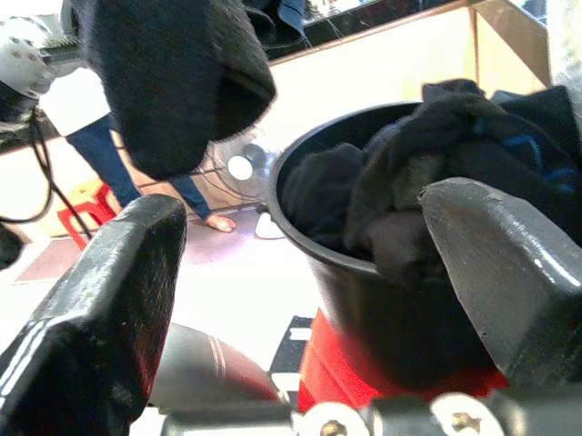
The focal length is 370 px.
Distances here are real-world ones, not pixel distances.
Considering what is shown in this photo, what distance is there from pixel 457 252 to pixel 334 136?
0.366m

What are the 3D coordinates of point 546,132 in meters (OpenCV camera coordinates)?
(0.182, -0.059, 0.261)

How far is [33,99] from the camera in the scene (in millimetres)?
285

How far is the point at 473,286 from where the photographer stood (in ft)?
0.271

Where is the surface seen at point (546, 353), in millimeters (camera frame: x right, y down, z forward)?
(45, 24, 64)

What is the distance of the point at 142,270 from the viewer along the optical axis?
67 mm

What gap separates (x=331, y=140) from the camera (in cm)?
43.9

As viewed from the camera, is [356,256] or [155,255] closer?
[155,255]

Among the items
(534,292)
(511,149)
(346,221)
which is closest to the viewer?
(534,292)

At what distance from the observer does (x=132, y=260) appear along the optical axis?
65mm

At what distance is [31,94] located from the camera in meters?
0.281

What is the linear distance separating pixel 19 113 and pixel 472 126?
341 millimetres

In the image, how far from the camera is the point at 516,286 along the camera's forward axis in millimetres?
68

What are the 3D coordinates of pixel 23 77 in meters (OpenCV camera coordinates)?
(-0.199, -0.102, 0.273)

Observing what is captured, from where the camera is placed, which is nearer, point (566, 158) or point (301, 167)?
point (566, 158)

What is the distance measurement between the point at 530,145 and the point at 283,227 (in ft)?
0.665

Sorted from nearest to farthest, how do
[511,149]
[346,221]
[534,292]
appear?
[534,292], [511,149], [346,221]

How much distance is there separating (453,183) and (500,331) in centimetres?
3.7

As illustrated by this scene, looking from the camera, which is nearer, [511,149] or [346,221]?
[511,149]

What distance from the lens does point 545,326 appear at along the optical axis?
6.3 cm

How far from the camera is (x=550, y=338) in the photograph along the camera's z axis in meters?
0.062

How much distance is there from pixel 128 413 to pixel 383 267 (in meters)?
0.202
